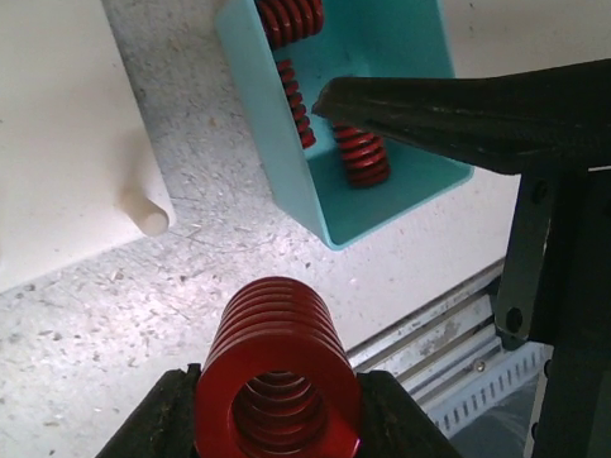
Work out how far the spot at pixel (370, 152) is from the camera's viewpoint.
12.5 inches
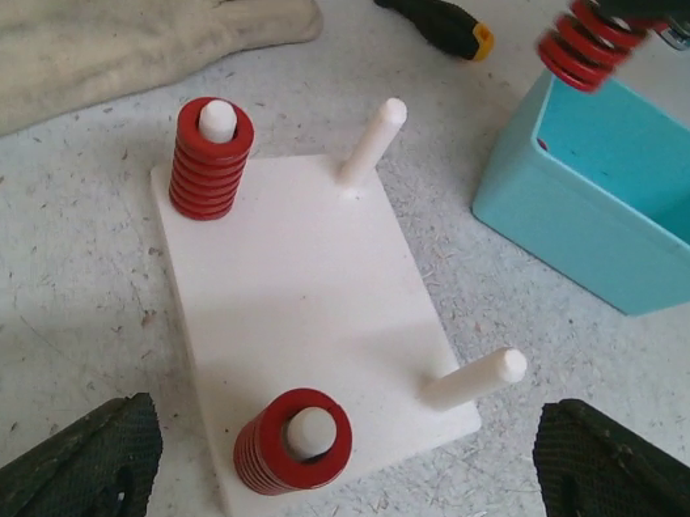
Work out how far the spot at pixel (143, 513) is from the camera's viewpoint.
3.5 inches
